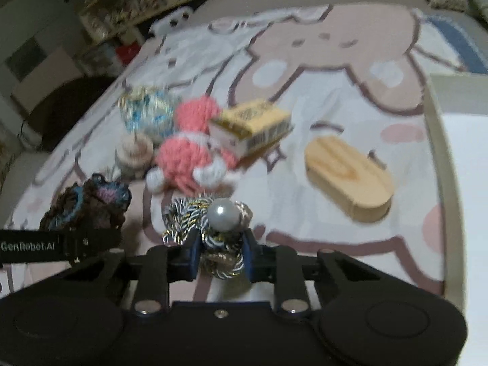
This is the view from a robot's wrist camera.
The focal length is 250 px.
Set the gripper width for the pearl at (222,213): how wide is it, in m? Just about 0.017 m.
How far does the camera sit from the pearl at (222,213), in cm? Depth: 11.9 cm.
